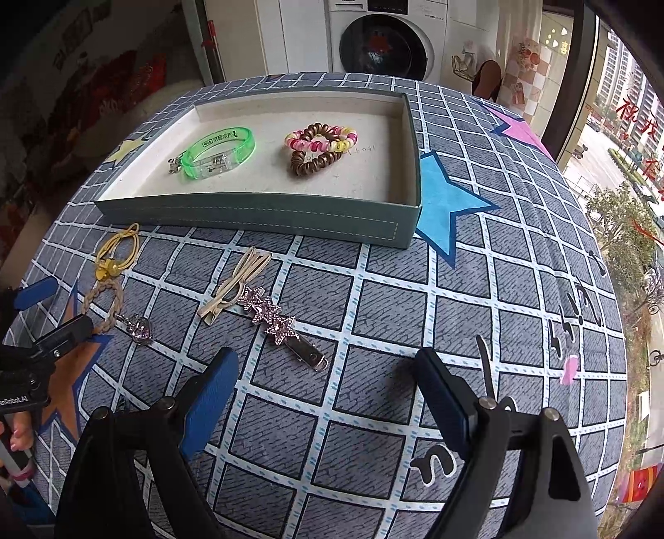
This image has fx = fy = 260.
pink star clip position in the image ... (282,328)
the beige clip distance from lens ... 15 cm.
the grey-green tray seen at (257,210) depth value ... 15 cm.
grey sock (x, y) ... Not in this picture.
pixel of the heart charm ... (141,330)
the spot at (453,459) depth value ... 9 cm.
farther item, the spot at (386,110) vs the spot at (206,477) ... The spot at (386,110).
